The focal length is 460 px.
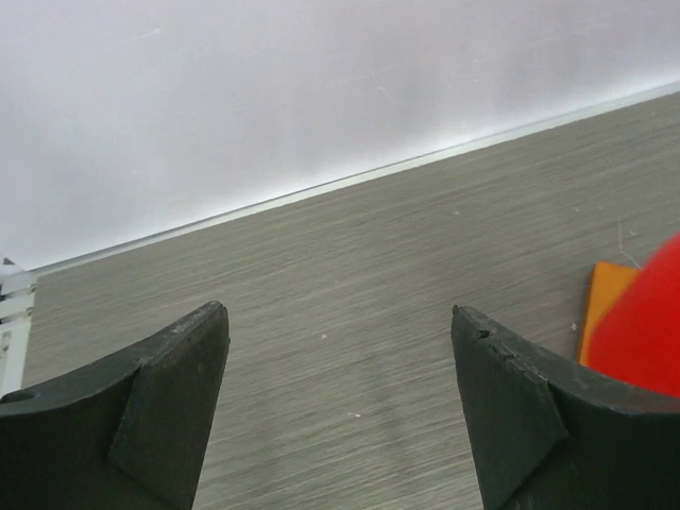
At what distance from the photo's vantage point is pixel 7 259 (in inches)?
18.71

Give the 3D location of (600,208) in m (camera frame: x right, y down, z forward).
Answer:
(0.241, -0.043, 0.418)

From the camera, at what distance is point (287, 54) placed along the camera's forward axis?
14.89 inches

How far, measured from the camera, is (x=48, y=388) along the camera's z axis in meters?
0.081

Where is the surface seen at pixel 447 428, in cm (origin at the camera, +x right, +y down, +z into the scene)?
(7.9, 12.7, 33.3)

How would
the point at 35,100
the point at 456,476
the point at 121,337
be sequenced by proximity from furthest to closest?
1. the point at 121,337
2. the point at 35,100
3. the point at 456,476

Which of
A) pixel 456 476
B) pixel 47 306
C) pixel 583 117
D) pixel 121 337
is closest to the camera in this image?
pixel 456 476

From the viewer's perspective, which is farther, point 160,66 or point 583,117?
point 583,117

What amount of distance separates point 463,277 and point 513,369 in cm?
31.5

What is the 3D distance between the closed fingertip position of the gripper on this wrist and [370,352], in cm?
23.5

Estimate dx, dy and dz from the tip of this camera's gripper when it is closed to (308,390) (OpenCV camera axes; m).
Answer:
(-0.024, 0.089, 0.215)

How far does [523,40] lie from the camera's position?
0.422 m

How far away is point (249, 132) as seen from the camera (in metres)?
0.428

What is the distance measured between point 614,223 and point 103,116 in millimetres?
452

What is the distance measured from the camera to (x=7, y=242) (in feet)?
1.498

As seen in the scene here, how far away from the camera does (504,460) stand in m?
0.099

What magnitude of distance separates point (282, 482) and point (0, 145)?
35.0cm

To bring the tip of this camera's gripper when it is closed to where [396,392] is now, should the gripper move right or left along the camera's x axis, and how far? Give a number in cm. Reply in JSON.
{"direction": "right", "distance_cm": 4.5}

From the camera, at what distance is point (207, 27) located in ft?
1.132

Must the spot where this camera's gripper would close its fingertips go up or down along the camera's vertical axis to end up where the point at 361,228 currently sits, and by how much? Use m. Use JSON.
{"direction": "up", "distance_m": 0.044}

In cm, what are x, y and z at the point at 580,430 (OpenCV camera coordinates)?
(3.6, 2.6, 6.7)

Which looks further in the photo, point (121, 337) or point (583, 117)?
point (583, 117)

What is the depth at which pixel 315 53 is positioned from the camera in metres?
0.383

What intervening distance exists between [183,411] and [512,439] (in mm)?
74

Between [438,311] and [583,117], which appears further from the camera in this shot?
[583,117]

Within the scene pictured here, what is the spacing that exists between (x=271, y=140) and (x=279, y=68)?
75 mm

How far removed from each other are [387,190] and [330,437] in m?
0.243
